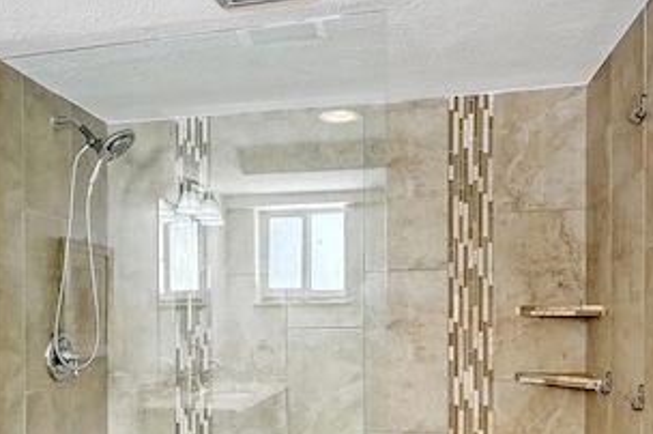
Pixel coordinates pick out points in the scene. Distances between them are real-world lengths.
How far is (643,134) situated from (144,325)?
1.49 meters

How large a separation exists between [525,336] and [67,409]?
1646 mm

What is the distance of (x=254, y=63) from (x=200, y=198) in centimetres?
41

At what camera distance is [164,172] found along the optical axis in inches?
86.2

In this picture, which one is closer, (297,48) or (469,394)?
(297,48)

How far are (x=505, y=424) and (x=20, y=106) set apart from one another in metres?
2.02

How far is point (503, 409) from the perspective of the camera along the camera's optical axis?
9.05ft

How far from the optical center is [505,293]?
280 cm

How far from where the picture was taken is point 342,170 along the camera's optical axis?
2.10 meters

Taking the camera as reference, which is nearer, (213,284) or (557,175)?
(213,284)

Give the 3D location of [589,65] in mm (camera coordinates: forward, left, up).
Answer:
(2662, -853, 487)

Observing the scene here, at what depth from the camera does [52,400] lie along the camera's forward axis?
218 centimetres

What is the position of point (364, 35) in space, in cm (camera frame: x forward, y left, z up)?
(208, -9, 48)

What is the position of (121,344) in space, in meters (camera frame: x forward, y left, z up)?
(2.20, 0.64, -0.40)

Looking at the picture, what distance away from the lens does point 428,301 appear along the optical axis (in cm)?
282

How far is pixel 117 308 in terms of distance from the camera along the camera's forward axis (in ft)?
7.22

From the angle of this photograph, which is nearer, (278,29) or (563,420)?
(278,29)

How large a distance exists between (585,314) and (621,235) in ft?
1.10

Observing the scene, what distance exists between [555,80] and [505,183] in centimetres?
39

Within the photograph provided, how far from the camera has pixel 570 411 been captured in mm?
2738

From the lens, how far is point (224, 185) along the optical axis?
2.14 meters
